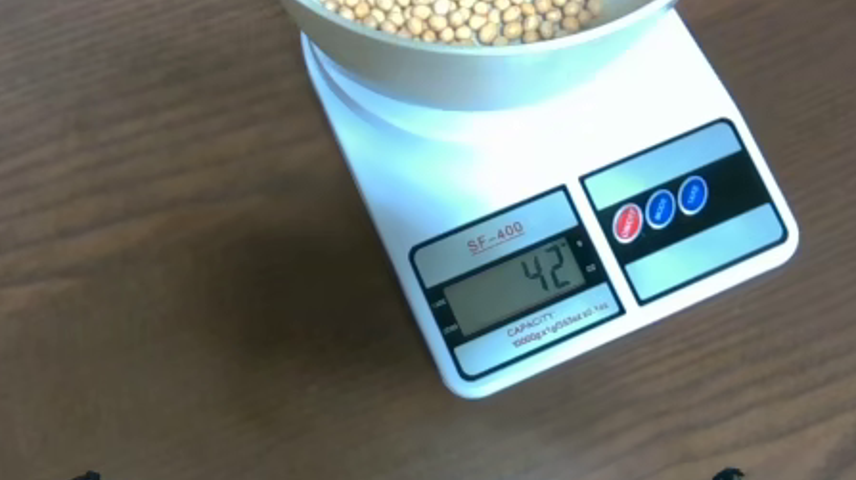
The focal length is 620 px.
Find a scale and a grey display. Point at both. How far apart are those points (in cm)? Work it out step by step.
Scale: at (575, 209), depth ~ 24.1 cm
Grey display: at (533, 276), depth ~ 23.7 cm
Difference across the image ~ 3.1 cm
Depth difference = 24.1 - 23.7 = 0.4 cm
Total distance = sqrt(difference across the image**2 + depth difference**2) = sqrt(3.1**2 + 0.4**2) = 3.1 cm
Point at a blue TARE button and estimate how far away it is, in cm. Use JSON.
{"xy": [694, 190], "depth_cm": 24.3}
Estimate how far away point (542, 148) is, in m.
0.245
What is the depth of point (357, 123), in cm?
24.9
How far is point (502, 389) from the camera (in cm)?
24.4
